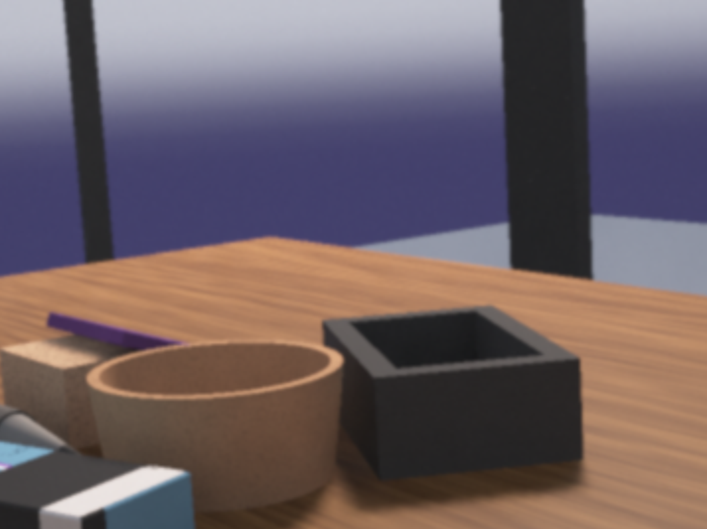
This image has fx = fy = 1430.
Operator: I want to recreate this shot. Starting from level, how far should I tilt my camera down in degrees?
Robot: 9°
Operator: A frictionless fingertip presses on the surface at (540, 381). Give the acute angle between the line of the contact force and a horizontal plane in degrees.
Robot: 0°
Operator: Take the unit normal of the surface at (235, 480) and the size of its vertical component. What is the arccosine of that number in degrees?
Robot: 82°
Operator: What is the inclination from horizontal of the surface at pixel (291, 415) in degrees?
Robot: 83°
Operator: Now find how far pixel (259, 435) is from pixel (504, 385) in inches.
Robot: 3.2 inches
